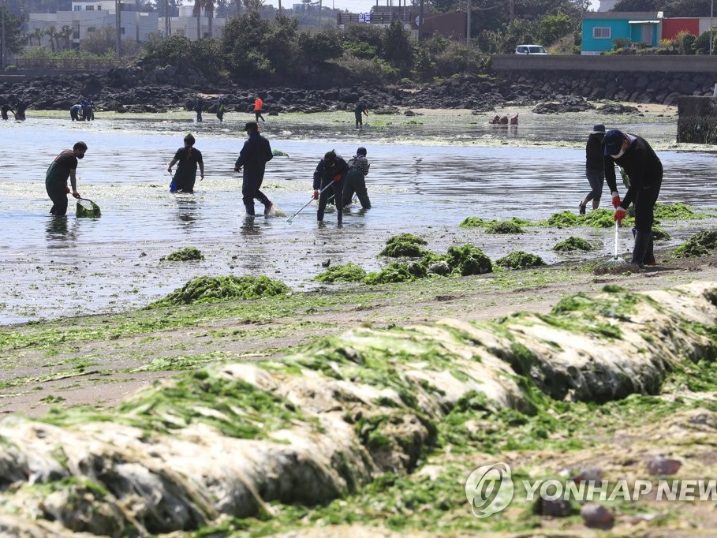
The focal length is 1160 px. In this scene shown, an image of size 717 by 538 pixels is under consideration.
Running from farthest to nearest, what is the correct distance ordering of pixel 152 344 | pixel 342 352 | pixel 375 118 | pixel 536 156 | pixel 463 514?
pixel 375 118 > pixel 536 156 > pixel 152 344 > pixel 342 352 > pixel 463 514

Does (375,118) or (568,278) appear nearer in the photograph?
(568,278)

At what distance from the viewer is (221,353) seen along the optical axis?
810 cm

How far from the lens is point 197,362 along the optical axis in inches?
306

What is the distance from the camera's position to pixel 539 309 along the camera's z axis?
8871 millimetres

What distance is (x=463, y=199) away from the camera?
23.2m

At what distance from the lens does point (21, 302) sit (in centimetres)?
1180

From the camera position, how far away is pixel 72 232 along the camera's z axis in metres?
17.9

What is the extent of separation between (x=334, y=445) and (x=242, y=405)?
42 cm

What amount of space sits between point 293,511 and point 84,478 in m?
0.78

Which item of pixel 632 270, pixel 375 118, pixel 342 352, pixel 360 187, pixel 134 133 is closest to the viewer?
pixel 342 352

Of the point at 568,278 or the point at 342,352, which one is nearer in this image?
the point at 342,352

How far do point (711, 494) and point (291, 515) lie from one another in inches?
59.4

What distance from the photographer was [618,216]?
42.1 ft

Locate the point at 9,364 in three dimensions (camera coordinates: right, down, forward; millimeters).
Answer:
(-2527, 695, 8377)

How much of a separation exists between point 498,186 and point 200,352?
18197 mm

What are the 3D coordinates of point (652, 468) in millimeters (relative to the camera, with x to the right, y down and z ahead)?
(1128, 766, 4436)

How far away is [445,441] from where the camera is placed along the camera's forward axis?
4.90 meters

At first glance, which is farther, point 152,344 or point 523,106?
point 523,106

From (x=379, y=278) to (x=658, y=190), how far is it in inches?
126

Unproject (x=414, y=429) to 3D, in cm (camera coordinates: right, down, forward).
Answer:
(23, 66, 475)

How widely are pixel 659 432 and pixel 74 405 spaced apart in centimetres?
323

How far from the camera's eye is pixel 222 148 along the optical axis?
4024 cm
